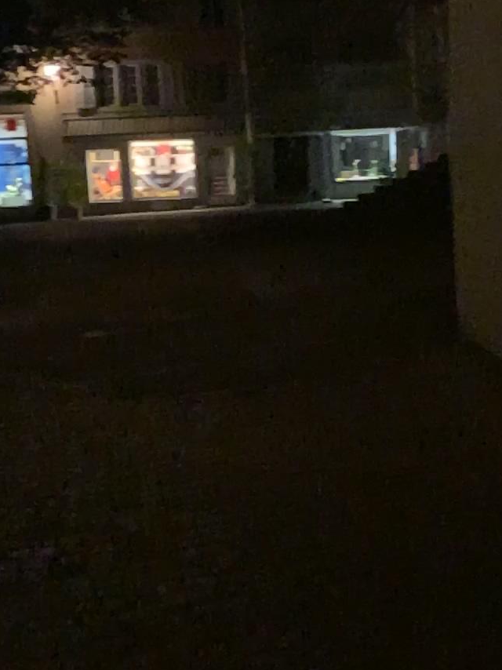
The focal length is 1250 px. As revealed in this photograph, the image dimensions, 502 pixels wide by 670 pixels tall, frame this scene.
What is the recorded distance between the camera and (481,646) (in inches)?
129

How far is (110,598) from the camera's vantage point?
149 inches

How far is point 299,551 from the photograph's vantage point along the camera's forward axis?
4061 millimetres

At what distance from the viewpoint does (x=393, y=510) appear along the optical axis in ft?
14.4

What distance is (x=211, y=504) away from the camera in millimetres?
4590

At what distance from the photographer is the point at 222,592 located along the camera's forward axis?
3.77 meters

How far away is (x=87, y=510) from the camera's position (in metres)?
4.60
